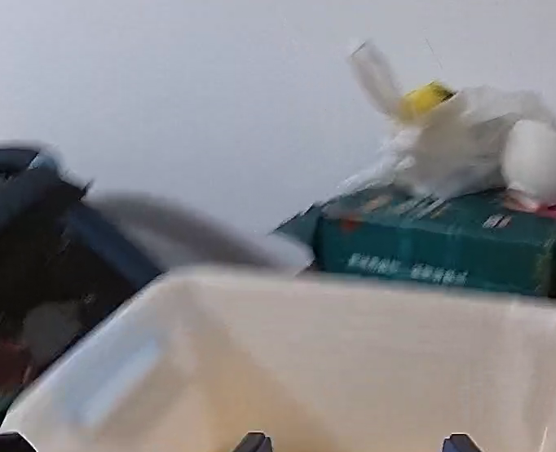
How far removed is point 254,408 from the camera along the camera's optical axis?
0.383 m

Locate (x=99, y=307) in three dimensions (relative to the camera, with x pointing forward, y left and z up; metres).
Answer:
(0.963, 0.295, -0.127)

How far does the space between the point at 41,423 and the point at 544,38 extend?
59.4 cm

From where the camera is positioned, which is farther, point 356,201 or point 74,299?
point 74,299

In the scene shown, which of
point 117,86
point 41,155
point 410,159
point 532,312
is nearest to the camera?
point 532,312

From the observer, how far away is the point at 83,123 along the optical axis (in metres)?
1.111

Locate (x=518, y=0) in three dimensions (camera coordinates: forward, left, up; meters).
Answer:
(0.595, -0.251, 0.253)

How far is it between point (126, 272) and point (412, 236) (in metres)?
0.406

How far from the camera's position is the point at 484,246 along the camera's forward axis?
1.715ft

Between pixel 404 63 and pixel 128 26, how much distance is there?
19.37 inches

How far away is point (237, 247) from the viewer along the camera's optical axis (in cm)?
98.3

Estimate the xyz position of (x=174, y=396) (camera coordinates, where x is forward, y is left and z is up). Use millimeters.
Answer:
(364, 66, -104)

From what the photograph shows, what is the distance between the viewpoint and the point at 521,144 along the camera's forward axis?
0.551 metres

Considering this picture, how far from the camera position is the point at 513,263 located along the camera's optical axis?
50.8cm

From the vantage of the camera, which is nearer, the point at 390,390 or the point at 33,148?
the point at 390,390

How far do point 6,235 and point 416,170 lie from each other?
17.18 inches

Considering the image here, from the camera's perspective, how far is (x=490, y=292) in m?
0.525

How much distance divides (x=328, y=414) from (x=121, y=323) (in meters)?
0.137

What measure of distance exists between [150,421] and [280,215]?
582 mm

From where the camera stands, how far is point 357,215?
24.11 inches

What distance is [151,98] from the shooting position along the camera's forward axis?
983 millimetres

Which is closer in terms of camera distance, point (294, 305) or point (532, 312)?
point (532, 312)

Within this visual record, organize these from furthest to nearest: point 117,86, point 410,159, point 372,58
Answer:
point 117,86 → point 410,159 → point 372,58
